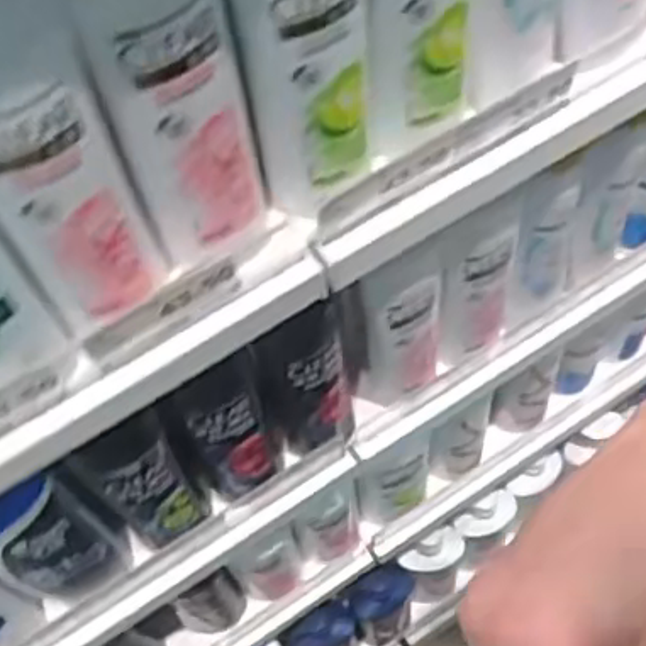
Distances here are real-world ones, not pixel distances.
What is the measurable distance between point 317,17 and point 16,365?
221 mm

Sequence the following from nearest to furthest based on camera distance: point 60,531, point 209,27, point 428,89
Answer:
point 209,27, point 428,89, point 60,531

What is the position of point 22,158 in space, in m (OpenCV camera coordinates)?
(-0.120, -0.064, 0.417)

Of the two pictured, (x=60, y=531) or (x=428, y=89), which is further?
(x=60, y=531)

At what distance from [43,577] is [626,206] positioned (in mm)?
535

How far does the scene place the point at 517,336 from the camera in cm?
83.4

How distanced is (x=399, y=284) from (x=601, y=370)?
528 millimetres

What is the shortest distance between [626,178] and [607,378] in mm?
437

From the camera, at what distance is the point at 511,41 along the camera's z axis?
0.58 metres

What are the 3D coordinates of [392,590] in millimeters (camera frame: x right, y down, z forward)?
(87, 337, 1167)

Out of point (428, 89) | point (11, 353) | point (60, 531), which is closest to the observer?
point (11, 353)

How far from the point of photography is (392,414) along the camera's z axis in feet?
2.68

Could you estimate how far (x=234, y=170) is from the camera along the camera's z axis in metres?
0.50

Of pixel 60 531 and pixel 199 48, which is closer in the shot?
pixel 199 48

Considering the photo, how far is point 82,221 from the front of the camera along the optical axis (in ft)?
1.51

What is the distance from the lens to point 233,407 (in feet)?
2.22

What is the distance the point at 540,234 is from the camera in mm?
730

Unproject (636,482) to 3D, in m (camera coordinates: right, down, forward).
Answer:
(0.114, 0.057, 0.332)

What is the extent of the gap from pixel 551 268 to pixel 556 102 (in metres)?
0.21

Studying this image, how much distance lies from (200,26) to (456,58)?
0.16 m

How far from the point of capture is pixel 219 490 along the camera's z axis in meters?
0.80

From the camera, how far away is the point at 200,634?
1002 mm
